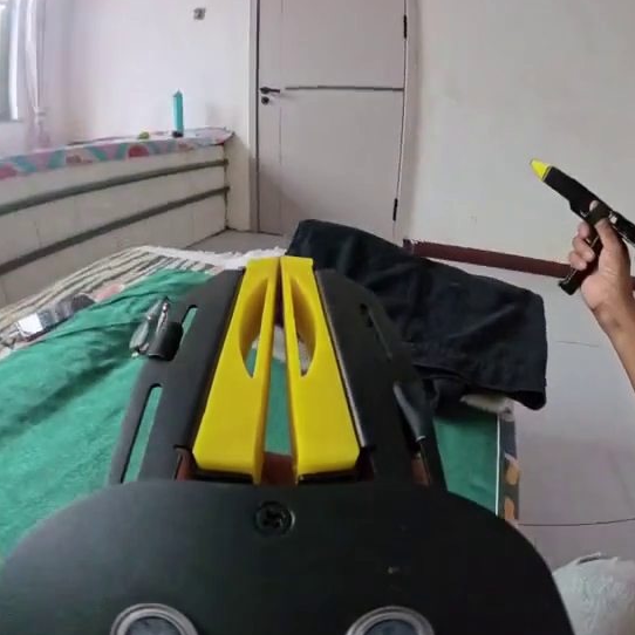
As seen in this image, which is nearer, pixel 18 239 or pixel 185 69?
pixel 18 239

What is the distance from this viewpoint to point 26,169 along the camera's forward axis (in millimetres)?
892

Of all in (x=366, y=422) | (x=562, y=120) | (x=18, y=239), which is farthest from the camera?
(x=562, y=120)

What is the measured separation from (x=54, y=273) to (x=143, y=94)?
6.139 ft

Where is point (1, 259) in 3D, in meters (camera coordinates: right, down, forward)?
(-1.240, -0.180, 0.909)

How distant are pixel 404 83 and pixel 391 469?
6.970 feet

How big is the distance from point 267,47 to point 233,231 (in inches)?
53.75

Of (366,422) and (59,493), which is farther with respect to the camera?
(59,493)

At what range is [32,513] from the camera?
0.766 feet

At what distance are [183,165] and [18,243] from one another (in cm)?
111.6

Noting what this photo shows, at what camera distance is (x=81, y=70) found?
201.5 cm

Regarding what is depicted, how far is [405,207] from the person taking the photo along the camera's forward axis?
6.527 feet

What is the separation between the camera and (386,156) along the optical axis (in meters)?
1.859

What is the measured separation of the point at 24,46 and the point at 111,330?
3.457 m

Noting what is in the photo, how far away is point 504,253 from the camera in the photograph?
1923 mm

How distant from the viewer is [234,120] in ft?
6.565

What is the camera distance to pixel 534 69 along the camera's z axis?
1.300 m

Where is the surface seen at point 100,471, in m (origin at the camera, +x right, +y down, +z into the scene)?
(-0.234, 0.182, 0.300)

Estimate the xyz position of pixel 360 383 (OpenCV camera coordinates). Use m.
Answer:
(0.011, 0.016, 0.082)

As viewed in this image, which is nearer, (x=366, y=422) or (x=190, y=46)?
(x=366, y=422)

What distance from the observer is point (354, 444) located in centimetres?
7.1

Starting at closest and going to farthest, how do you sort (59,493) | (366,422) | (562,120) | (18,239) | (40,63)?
(366,422)
(59,493)
(18,239)
(562,120)
(40,63)

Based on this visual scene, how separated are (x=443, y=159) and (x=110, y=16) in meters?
3.030
